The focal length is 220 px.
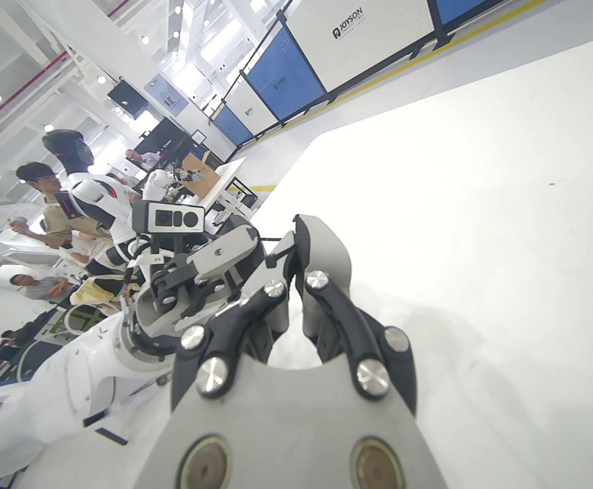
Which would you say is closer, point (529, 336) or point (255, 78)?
point (529, 336)

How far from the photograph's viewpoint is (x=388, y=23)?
187.6 centimetres

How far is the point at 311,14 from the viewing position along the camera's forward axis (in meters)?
2.167

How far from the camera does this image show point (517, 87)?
277 mm

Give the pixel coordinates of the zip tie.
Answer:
[271,239]

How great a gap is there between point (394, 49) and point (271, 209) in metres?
2.469

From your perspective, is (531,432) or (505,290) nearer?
(531,432)

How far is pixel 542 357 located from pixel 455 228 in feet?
0.409

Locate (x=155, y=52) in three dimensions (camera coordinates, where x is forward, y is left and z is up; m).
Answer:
(4.042, 2.846, 3.558)

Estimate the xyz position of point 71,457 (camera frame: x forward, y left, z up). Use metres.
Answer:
(2.216, 2.568, -2.511)

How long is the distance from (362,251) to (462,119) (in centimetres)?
24.6

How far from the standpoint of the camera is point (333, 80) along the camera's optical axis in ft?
8.696

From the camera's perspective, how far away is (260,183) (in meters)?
2.886

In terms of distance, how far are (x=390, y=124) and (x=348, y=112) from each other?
7.032 ft

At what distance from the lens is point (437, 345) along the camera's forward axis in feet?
0.589

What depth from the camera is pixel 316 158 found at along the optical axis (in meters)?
0.573

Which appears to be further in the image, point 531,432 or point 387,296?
point 387,296

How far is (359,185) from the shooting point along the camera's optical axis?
0.379m
